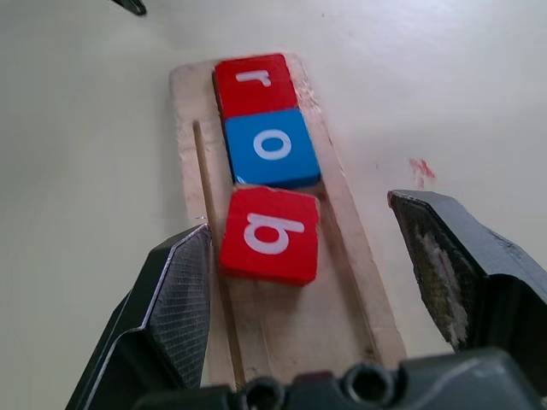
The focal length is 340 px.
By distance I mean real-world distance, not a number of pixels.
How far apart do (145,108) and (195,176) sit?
40 mm

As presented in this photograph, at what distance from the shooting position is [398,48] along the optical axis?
16.9cm

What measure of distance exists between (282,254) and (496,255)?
6.2 cm

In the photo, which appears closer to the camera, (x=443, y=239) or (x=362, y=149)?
(x=443, y=239)

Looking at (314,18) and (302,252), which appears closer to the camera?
(302,252)

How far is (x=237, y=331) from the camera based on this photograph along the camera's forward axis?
0.355ft

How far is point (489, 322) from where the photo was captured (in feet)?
0.208

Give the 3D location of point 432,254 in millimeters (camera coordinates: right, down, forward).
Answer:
(38, 11, 77)

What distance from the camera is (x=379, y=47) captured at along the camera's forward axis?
16.8cm

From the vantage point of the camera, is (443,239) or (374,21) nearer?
(443,239)

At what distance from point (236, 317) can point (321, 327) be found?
28 mm

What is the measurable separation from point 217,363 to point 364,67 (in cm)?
14.2

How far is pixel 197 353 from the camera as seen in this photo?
7.9 centimetres

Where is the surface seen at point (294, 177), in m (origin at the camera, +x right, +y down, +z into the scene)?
(0.010, -0.010, 0.128)

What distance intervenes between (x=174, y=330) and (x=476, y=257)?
0.062 m

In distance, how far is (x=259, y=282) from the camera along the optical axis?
0.376ft

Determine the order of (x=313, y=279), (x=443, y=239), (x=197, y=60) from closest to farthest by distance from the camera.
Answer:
(x=443, y=239), (x=313, y=279), (x=197, y=60)

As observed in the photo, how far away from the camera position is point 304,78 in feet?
0.499

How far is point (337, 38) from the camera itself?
0.547ft

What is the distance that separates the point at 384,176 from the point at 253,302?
0.072 m

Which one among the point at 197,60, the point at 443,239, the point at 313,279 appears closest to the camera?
the point at 443,239

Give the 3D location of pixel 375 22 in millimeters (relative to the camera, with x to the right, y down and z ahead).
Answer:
(56, -96, 175)

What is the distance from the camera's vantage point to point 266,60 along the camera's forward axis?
0.149 m
